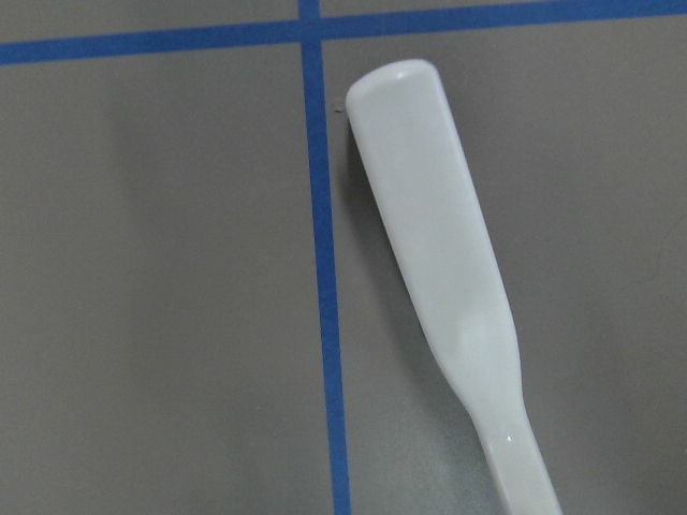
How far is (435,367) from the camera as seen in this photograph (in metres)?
0.276

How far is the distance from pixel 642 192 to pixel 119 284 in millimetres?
279

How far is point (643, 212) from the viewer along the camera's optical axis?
25.6 centimetres

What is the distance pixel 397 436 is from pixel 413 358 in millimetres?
48

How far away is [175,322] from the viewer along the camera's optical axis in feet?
0.896

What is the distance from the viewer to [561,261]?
26.2 cm

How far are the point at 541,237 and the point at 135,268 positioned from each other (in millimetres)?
216

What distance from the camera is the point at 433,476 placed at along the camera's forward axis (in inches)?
11.41

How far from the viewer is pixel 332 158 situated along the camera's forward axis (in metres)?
0.253

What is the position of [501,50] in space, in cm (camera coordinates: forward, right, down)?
(24.1, 7.6, -10.0)

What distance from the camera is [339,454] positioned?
28.8cm

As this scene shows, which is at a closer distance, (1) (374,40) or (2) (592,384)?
(1) (374,40)

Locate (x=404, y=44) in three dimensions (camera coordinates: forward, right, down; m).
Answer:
(0.242, 0.029, -0.103)

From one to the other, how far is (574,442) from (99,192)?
296mm

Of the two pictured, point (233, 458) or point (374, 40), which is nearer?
point (374, 40)

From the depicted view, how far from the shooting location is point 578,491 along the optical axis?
11.40 inches

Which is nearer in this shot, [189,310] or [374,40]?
[374,40]

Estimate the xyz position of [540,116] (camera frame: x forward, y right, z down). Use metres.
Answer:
(0.247, 0.097, -0.070)

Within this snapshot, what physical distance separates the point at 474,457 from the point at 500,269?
112 mm

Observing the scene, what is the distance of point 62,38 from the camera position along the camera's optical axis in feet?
0.800

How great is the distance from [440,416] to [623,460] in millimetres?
109
